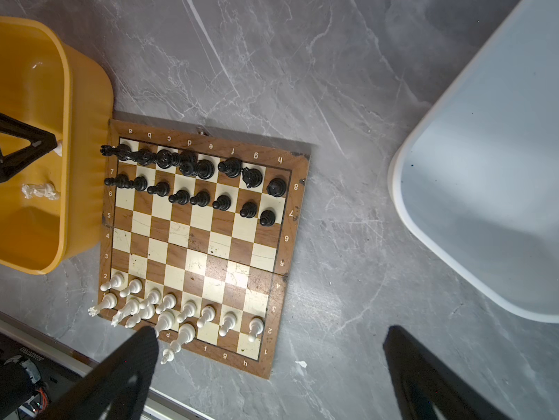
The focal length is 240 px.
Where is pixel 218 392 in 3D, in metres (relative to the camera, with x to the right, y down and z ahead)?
(-0.080, 0.220, 0.307)

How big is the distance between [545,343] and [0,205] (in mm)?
630

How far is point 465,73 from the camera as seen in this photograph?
0.155 meters

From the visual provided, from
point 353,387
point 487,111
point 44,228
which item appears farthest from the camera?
point 44,228

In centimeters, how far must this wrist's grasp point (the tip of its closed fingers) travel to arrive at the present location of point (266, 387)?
25.0

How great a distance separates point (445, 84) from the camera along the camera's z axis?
21.5 cm

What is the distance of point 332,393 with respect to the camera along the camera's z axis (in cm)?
27.7

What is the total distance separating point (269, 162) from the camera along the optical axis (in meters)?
0.238

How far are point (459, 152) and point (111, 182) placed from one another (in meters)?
0.353

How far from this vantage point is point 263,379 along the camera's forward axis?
0.958 ft

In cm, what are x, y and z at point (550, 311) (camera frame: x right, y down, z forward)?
(18.5, 6.4, 17.0)

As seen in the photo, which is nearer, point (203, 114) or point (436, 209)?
point (436, 209)

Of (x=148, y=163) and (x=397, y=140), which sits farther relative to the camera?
(x=148, y=163)

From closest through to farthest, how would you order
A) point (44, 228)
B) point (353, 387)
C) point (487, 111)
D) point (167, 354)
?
point (487, 111) < point (167, 354) < point (353, 387) < point (44, 228)

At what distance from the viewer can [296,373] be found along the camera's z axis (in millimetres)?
282

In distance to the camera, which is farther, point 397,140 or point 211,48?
point 211,48

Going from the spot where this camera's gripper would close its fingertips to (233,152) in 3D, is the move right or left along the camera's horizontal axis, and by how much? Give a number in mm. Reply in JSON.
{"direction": "left", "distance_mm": 44}

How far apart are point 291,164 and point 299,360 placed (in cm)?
21.1

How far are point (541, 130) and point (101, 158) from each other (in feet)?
1.425

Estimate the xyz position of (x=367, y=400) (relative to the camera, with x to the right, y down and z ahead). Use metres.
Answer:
(0.097, 0.197, 0.270)

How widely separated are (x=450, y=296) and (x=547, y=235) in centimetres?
9.2

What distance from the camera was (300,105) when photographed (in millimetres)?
239

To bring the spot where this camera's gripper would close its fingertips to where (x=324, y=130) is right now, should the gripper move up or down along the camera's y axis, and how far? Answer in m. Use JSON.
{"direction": "up", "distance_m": 0.123}

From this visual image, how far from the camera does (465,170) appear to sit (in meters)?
0.220

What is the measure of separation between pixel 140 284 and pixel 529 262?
404 mm

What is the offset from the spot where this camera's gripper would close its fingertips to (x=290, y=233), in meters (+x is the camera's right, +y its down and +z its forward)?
(0.015, -0.026, 0.148)

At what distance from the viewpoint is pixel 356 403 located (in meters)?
0.273
